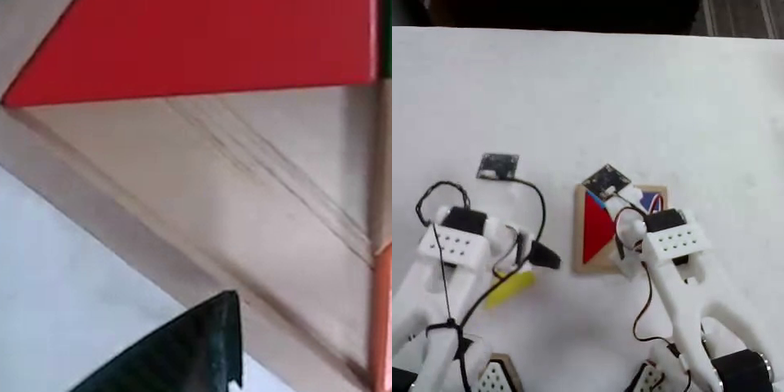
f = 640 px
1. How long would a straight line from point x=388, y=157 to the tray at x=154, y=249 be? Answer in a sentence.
A string stretched from point x=388, y=157 to the tray at x=154, y=249 would measure 0.05m.
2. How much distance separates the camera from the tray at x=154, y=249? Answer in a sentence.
From the viewpoint of this photo, the tray at x=154, y=249 is 0.14m away.
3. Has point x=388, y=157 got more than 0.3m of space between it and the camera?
Nope.
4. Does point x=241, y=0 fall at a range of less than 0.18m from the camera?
Yep.
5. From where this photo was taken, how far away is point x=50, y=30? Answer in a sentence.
The distance from the camera to point x=50, y=30 is 0.12m.
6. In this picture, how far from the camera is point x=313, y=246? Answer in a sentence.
The distance from the camera to point x=313, y=246 is 0.13m.
